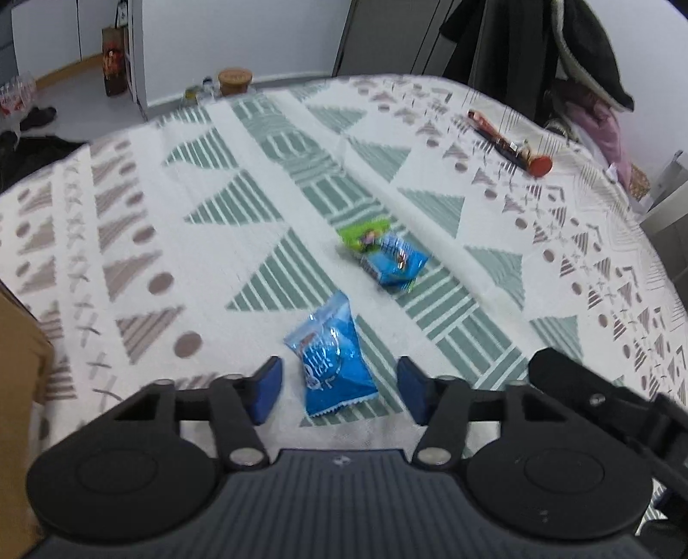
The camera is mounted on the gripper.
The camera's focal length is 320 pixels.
Question: If I'm looking through this camera, how far away is the blue snack packet at (x=331, y=358)? (Unit: inches) Format: JSON
Answer: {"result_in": 6.3}

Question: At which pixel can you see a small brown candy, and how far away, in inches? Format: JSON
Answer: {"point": null, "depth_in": null}

Question: Does this frame include the patterned bedspread? Format: JSON
Answer: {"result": true}

